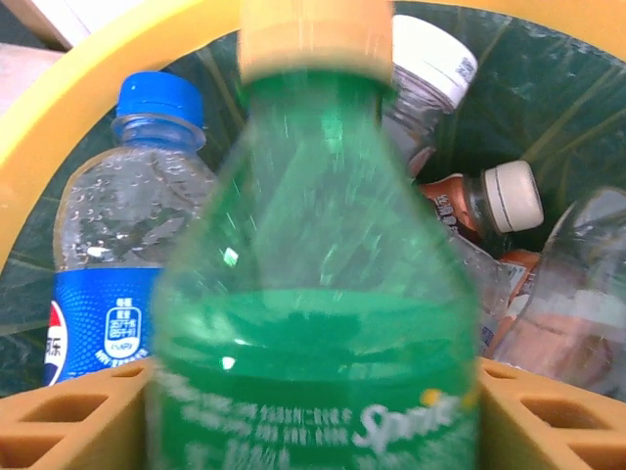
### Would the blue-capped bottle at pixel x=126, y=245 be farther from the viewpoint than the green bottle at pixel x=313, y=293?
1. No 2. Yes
2

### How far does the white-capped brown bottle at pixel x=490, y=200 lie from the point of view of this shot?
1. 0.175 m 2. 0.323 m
1

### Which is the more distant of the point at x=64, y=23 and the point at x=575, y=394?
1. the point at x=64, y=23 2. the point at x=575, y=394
1

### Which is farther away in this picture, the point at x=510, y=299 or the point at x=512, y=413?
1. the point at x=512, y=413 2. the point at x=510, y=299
2

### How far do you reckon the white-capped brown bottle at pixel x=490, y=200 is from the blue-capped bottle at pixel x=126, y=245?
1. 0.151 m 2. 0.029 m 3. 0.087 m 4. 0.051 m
1

